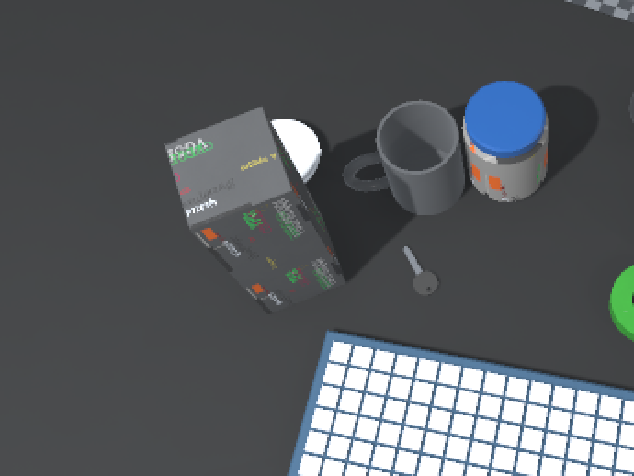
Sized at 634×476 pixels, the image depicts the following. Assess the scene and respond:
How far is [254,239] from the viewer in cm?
69.2

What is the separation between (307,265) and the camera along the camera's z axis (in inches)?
30.22

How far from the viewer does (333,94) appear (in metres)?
0.90

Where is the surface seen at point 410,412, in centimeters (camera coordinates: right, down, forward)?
(7.7, 14.3, 76.3)

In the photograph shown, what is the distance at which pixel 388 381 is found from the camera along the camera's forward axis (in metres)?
0.78

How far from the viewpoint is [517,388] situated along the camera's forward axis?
0.75 m

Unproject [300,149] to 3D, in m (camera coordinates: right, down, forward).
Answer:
(-0.015, -0.084, 0.886)

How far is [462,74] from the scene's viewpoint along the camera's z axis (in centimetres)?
88.3

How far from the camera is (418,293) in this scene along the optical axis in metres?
0.81

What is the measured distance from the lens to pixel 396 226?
0.84 meters

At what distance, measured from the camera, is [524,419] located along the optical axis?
744 mm
